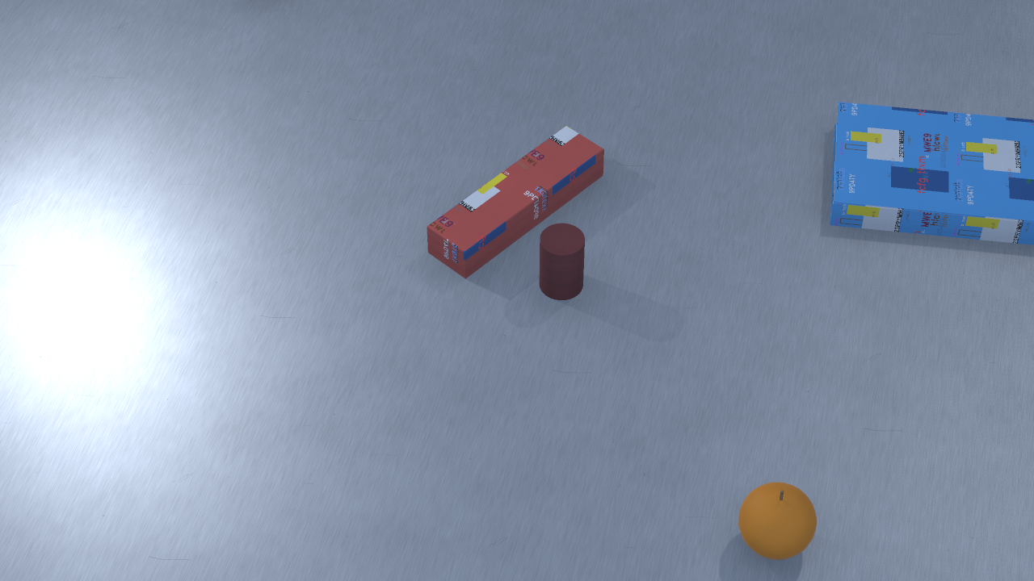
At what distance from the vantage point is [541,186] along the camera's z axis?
69.99 inches

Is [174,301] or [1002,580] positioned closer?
[1002,580]

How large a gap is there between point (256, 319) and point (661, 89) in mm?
480

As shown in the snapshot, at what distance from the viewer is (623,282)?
5.724 ft

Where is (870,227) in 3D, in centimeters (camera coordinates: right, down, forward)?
(32.3, -5.7, 178.9)

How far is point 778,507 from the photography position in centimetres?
150.6

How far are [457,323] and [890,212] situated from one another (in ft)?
1.338

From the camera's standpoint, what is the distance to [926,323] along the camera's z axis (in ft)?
5.613

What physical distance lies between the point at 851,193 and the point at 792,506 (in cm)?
38.5

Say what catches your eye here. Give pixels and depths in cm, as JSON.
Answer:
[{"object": "cylinder", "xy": [561, 261], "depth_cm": 169.4}]

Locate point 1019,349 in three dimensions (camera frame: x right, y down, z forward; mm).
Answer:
(435, 51, 1690)

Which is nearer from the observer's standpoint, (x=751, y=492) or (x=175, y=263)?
(x=751, y=492)

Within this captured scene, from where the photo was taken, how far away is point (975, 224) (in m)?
1.768

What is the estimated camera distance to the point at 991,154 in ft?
5.957

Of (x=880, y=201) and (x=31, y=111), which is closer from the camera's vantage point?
(x=880, y=201)

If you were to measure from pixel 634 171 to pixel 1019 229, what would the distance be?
0.356 m

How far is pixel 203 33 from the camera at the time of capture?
1.981m

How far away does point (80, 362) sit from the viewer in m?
1.680
